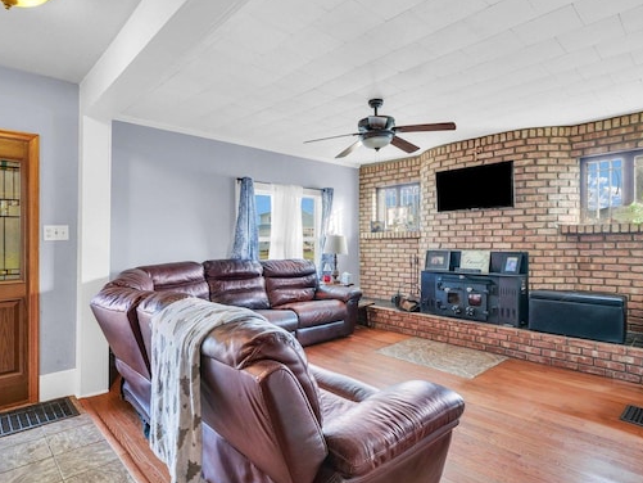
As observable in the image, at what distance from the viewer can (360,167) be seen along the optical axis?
265 inches

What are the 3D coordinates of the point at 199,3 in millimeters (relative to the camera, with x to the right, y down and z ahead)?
(-520, -1013, 1632)

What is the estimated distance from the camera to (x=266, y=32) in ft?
7.87

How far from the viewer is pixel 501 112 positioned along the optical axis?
396 cm

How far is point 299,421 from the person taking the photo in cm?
117

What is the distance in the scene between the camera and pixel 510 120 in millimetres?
4222

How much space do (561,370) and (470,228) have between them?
191 cm

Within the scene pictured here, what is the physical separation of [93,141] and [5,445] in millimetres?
2152

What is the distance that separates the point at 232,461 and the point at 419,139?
436cm

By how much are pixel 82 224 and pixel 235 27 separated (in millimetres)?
1919

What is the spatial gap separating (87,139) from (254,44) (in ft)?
5.14

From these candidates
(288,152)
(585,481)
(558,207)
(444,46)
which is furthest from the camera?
(288,152)

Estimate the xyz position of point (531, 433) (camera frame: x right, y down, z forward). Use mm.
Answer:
(1363, 1244, 2579)

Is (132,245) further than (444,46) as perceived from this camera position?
Yes

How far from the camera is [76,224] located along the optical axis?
3.08 meters

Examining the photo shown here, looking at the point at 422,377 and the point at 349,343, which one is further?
the point at 349,343

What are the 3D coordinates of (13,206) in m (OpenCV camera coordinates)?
(-2.30, -0.26, 2.86)

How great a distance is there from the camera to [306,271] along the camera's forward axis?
17.4ft

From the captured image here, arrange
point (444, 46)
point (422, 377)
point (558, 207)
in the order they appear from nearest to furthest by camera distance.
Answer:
1. point (444, 46)
2. point (422, 377)
3. point (558, 207)

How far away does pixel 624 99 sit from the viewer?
3.62m

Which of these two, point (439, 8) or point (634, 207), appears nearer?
point (439, 8)

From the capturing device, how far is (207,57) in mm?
2740

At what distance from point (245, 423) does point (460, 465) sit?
1545 mm
